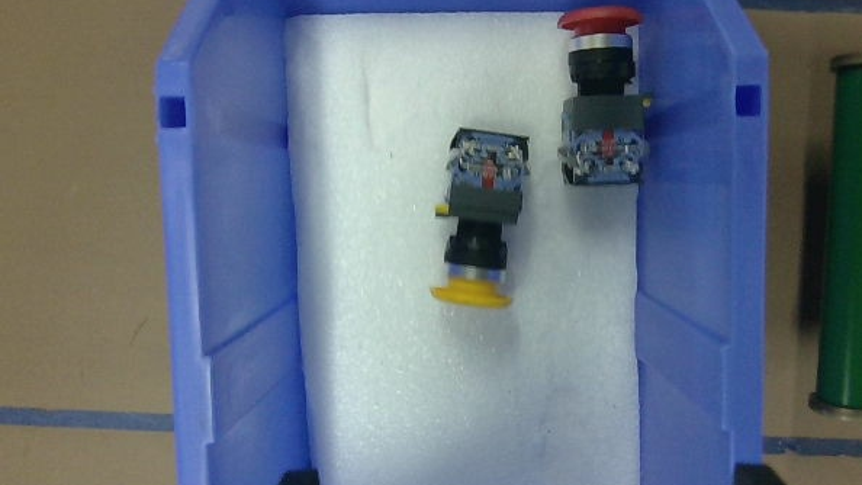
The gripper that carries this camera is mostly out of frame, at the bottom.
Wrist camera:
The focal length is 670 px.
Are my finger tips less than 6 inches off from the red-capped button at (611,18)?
No
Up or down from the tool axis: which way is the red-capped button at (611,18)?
Up
